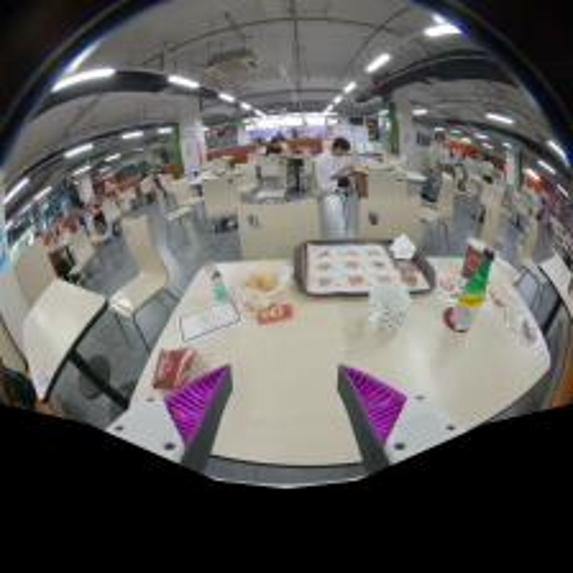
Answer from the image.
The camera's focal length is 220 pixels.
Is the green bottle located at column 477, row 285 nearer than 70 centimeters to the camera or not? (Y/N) Y
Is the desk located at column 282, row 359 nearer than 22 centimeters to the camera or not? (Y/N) N
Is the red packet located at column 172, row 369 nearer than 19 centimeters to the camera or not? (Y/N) N
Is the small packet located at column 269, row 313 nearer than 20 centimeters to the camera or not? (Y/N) N
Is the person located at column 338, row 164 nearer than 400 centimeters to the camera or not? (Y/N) Y
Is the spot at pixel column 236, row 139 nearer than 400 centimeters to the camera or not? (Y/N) N
